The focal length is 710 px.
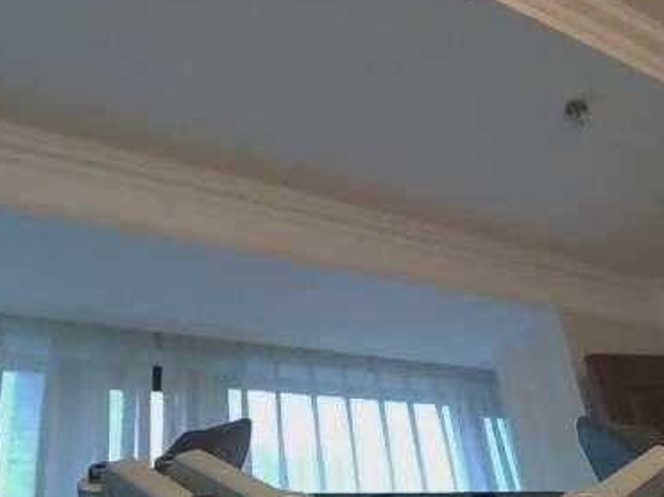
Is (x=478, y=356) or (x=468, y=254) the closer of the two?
(x=468, y=254)

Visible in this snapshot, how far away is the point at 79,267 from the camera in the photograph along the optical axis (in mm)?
2154

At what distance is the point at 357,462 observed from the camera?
9.991ft

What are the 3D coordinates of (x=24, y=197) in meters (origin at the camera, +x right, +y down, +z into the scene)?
(-0.792, -0.131, 1.878)

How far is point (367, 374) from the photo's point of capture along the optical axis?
3316mm

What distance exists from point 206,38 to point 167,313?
1.111 metres

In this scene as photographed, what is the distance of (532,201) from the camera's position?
2.446 metres

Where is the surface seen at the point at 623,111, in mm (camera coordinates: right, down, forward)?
(869, -409, 2052)

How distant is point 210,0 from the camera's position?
1.614 metres

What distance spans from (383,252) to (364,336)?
553 mm

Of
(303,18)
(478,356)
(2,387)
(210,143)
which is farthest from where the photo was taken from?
(478,356)

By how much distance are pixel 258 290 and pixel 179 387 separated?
0.709 metres

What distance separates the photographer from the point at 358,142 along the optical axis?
209.8 centimetres

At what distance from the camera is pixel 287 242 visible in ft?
7.283

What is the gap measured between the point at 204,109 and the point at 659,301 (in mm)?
2261

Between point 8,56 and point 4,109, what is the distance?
0.200 m

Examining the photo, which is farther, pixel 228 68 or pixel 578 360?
pixel 578 360

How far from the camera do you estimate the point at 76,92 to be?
184.0cm

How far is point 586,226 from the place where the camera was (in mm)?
2628

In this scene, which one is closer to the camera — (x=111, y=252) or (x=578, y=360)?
(x=111, y=252)

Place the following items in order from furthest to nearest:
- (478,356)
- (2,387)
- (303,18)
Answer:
(478,356), (2,387), (303,18)

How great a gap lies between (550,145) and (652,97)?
1.070 ft

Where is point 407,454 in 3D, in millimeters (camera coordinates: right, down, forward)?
(346, 947, 3192)
